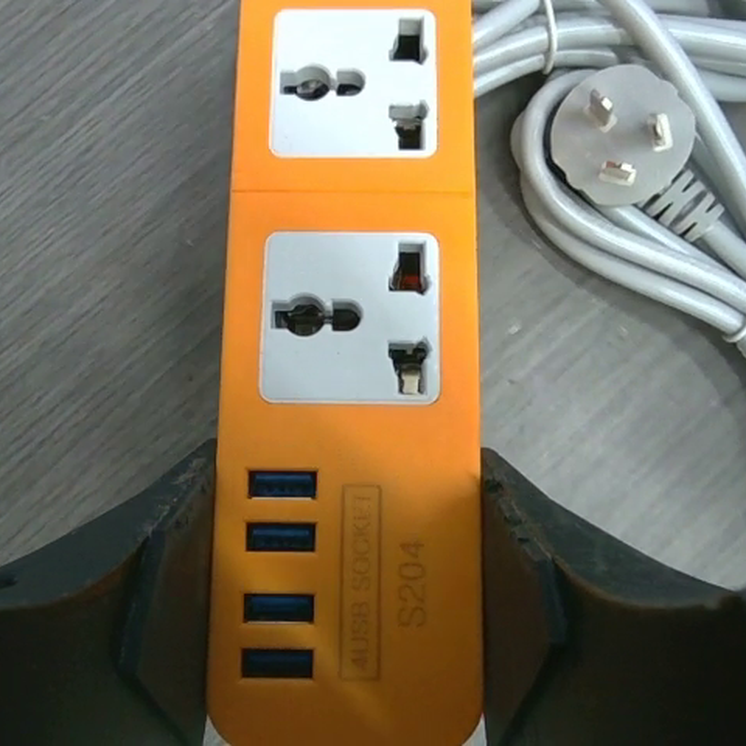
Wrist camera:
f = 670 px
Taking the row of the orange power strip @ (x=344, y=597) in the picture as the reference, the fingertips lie above it.
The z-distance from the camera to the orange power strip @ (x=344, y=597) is 114mm.
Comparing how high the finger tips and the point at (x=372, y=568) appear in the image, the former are higher.
